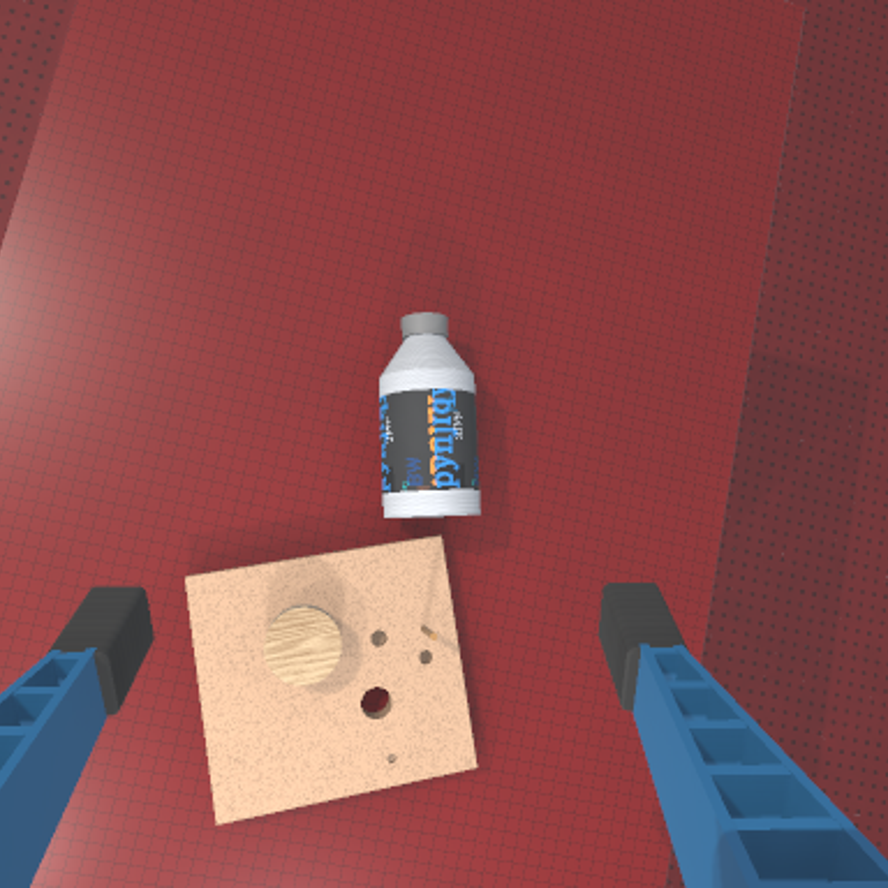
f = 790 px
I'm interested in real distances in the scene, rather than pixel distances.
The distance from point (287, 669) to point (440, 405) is 181 mm.
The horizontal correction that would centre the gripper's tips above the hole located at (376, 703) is 97 mm.
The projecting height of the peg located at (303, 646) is 21 mm.
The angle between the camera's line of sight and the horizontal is 78 degrees.
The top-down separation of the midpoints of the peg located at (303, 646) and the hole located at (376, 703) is 60 mm.
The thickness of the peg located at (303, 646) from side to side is 46 mm.
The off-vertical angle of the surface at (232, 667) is 90 degrees.
